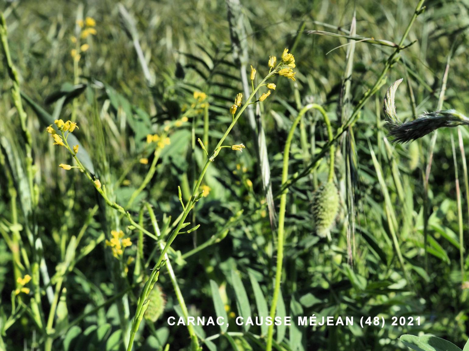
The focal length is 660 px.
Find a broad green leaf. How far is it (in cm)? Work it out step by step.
Pixel: (259, 303)
Edge pixels: (250, 271), (266, 334)
Apparent size = sqrt((266 - 250)**2 + (334 - 271)**2) = 65 px
Actual size ~ 2.6 cm
Distance = focal length * actual size / apparent size = 660 * 2.6 / 65 = 26.4 cm
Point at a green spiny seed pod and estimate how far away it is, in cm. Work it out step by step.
Pixel: (325, 208)
Edge pixels: (322, 237), (328, 181)
Apparent size = sqrt((328 - 322)**2 + (237 - 181)**2) = 56 px
Actual size ~ 2.2 cm
Distance = focal length * actual size / apparent size = 660 * 2.2 / 56 = 25.9 cm
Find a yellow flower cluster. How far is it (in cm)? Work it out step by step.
Pixel: (83, 35)
Edge pixels: (74, 59), (90, 17)
Apparent size = sqrt((90 - 74)**2 + (59 - 17)**2) = 45 px
Actual size ~ 2.2 cm
Distance = focal length * actual size / apparent size = 660 * 2.2 / 45 = 32.3 cm
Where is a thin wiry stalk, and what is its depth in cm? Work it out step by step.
Pixel: (459, 210)
Edge pixels: (451, 133), (462, 281)
Apparent size = sqrt((462 - 451)**2 + (281 - 133)**2) = 148 px
Actual size ~ 5.9 cm
Distance = focal length * actual size / apparent size = 660 * 5.9 / 148 = 26.3 cm
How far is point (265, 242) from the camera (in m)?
0.309
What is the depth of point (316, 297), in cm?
27.7
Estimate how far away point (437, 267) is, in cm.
33.8
